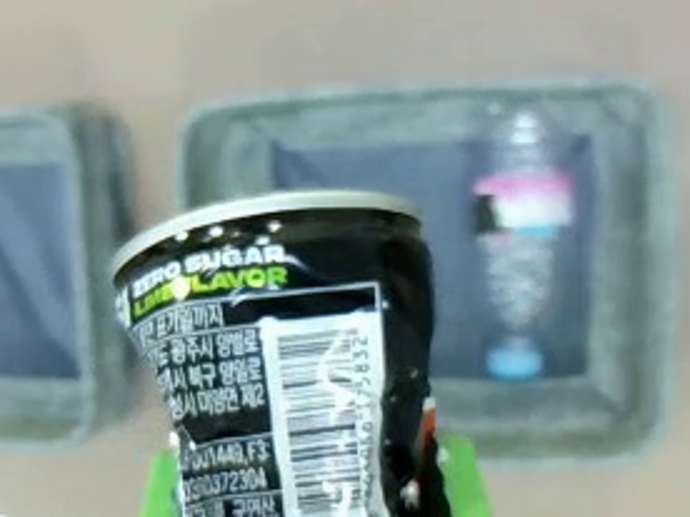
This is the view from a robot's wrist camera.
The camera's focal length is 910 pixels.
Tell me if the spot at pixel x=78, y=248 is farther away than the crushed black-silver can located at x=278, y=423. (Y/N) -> Y.
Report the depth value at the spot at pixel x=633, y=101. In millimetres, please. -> 496 millimetres.
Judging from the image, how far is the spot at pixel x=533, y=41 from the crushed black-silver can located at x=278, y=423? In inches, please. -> 19 inches.
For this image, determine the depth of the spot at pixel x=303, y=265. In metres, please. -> 0.12 metres.
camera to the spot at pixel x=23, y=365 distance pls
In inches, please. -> 26 inches.
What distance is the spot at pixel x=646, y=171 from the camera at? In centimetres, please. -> 50 centimetres.
